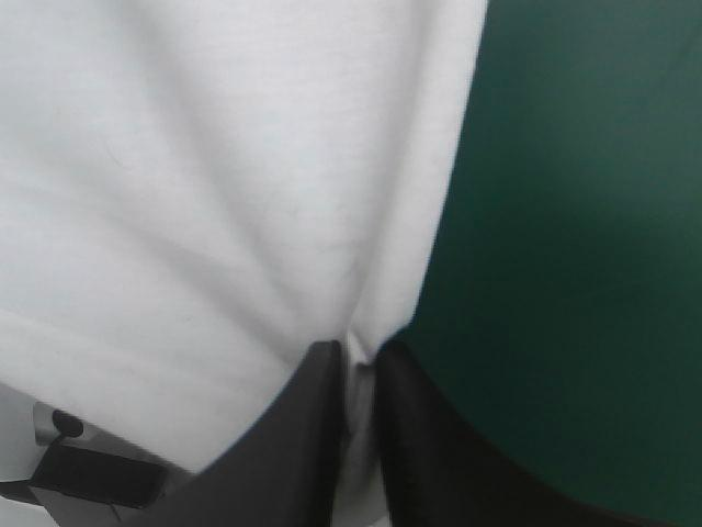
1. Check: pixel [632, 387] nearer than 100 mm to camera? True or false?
False.
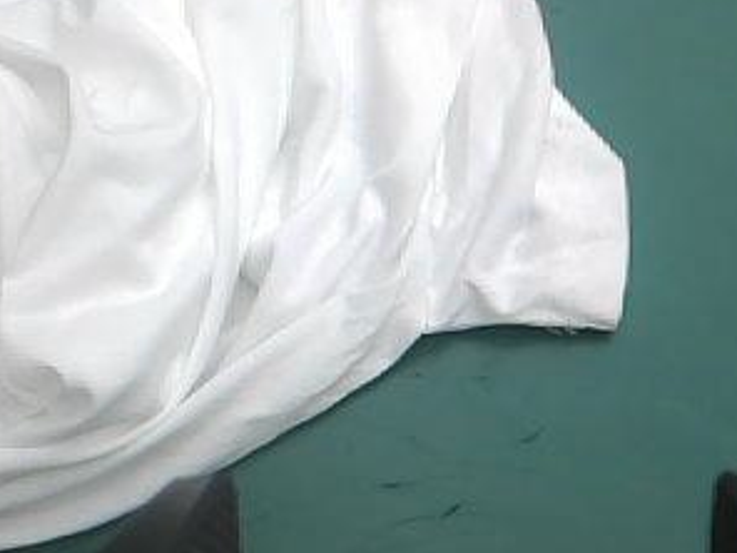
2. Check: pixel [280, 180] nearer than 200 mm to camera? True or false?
False.
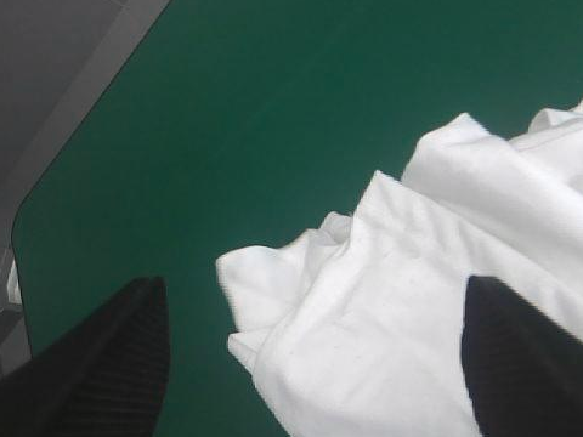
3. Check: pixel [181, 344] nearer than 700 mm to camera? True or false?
True.
